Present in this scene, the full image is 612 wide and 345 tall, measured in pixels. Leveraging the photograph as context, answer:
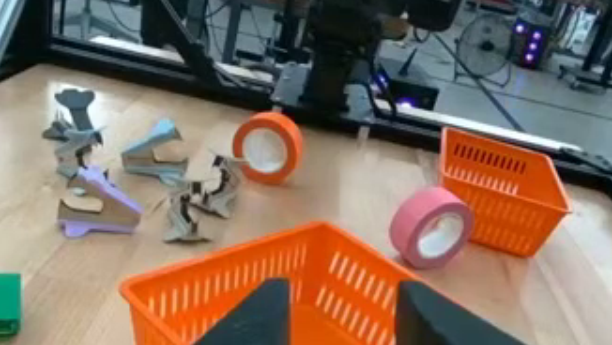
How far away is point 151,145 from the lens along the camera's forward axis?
0.531m

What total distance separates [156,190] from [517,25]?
3.779m

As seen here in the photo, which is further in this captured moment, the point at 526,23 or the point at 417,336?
the point at 526,23

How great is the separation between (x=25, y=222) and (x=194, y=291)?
0.172 m

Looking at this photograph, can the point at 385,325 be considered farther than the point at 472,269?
No

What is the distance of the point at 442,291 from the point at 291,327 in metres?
0.137

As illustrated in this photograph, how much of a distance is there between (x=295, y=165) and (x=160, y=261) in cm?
18.2

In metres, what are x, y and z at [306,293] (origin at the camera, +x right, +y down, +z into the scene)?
(0.000, 0.078, 0.385)

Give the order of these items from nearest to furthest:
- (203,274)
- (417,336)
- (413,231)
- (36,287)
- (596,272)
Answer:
(417,336) < (203,274) < (36,287) < (413,231) < (596,272)

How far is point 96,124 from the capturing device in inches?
23.33

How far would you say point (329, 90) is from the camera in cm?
73.5

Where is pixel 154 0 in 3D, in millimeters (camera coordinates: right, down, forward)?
(-174, -196, 703)

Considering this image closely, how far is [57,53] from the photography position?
73.2cm

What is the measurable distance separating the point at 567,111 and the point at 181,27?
11.171 ft

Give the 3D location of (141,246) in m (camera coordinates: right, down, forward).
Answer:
(-0.114, 0.052, 0.415)

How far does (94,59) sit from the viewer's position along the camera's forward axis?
2.408ft

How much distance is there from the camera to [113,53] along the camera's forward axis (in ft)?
2.506

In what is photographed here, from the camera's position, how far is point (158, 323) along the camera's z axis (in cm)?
25.5

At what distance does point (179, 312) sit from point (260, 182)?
257 millimetres

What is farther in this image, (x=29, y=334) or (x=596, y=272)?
(x=596, y=272)

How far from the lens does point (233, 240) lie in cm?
44.8

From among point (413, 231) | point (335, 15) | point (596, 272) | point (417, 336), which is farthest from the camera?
point (335, 15)

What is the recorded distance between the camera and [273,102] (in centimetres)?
72.2
